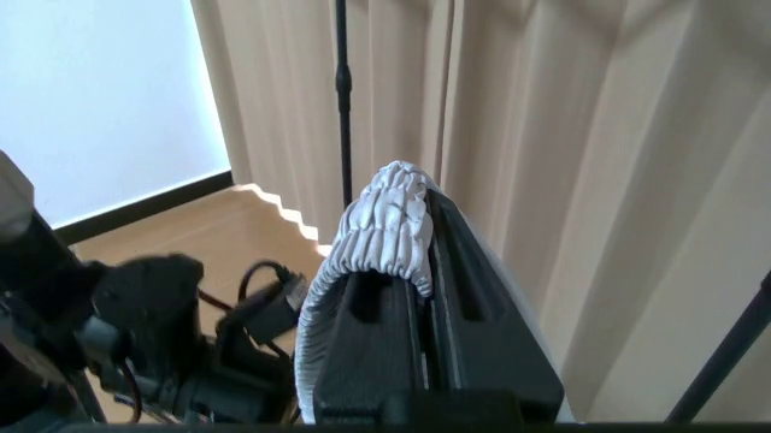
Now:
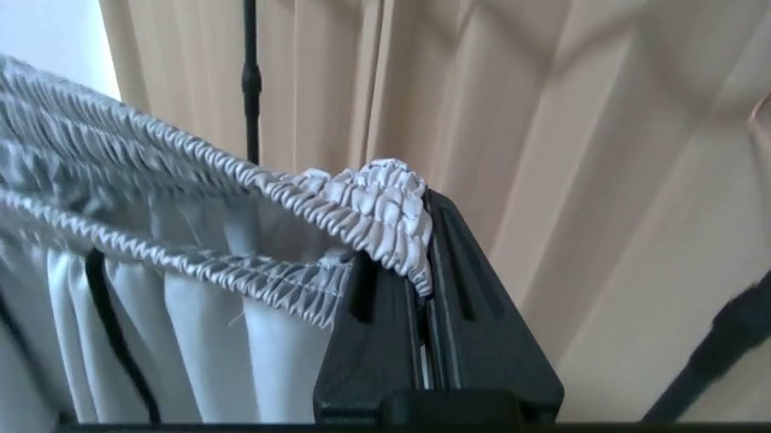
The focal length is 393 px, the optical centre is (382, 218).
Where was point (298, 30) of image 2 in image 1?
[377, 30]
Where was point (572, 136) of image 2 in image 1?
[640, 100]
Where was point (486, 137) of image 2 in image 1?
[555, 109]
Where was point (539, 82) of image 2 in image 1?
[605, 53]
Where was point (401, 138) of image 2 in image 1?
[475, 120]
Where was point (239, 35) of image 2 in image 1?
[321, 39]
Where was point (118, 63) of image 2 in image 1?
[214, 74]
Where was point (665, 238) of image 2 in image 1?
[740, 190]
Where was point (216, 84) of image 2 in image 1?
[302, 85]
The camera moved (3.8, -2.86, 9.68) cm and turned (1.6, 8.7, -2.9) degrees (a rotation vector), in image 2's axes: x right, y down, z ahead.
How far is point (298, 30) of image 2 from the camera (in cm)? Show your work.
Same point in image 1: (377, 30)
Lens distortion: small
With the camera's turn undone = (377, 30) rotated by (-1.6, -8.7, 2.9) degrees = (327, 40)
Parallax in x = 327 - 298 = 29 px
Pixels from centre = 327 - 382 = -55 px
Depth = (focal length × move right - pixels from centre × move ahead) / parallax = (393 × 3.8 - (-55) × 9.68) / 29 = (1493.4 - (-532.4)) / 29 = 2025.8 / 29 = 69.9 cm
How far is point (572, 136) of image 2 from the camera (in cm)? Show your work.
Same point in image 1: (640, 100)
Lens distortion: small
With the camera's turn undone = (640, 100) rotated by (-1.6, -8.7, 2.9) degrees = (565, 132)
Parallax in x = 565 - 572 = -7 px, too small to triangulate
Estimated depth ≈ 54.6 cm
